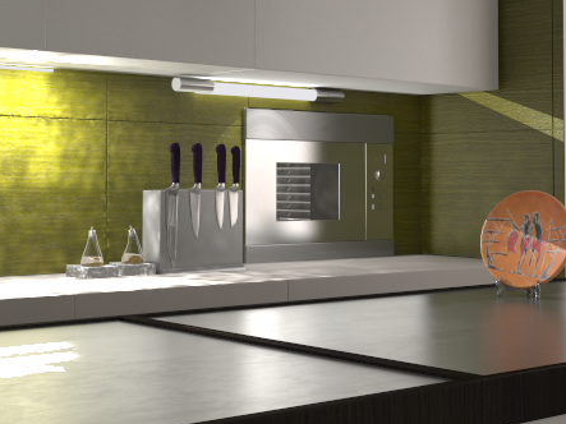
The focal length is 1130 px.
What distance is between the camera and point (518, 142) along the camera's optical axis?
369cm

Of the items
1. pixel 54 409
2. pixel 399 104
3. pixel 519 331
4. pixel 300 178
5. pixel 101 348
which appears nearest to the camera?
pixel 54 409

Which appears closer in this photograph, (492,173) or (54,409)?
(54,409)

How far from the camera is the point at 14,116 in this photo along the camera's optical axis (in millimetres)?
2869

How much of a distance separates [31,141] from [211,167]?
2.03 feet

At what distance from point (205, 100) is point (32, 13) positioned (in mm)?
870

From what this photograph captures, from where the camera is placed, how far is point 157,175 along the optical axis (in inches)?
126

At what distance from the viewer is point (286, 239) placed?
11.6ft

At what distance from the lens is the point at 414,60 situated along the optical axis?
11.3 ft

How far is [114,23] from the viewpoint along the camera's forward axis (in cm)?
267

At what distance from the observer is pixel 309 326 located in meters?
1.66

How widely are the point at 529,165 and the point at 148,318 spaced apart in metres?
2.24

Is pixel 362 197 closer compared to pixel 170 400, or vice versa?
pixel 170 400

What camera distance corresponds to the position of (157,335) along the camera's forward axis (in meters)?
1.53

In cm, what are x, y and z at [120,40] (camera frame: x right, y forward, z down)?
(-39, 269, -41)

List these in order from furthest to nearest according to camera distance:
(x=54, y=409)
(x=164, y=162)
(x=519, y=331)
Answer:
(x=164, y=162), (x=519, y=331), (x=54, y=409)

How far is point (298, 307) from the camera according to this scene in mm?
1896

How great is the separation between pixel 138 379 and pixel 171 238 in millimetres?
1859

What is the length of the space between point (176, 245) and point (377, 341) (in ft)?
5.25

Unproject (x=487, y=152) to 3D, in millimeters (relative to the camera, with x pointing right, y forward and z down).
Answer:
(661, 3778, -197)

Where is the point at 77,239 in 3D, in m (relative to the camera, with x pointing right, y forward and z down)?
(-0.55, 3.01, 0.07)

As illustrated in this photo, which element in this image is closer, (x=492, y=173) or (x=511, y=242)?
(x=511, y=242)

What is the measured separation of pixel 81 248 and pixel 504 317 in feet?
4.92
